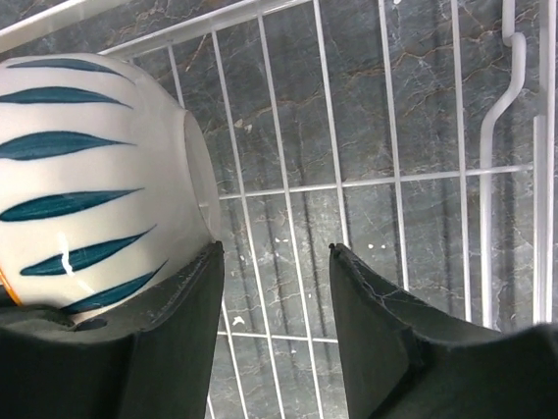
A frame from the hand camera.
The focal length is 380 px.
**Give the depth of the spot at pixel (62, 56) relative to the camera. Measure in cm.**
12.2

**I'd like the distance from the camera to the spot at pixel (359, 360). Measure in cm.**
9.4

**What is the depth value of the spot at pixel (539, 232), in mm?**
193

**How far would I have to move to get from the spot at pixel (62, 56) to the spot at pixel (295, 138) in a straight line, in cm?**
13.4

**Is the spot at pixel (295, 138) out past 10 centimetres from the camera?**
yes

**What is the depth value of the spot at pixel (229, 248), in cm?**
27.1

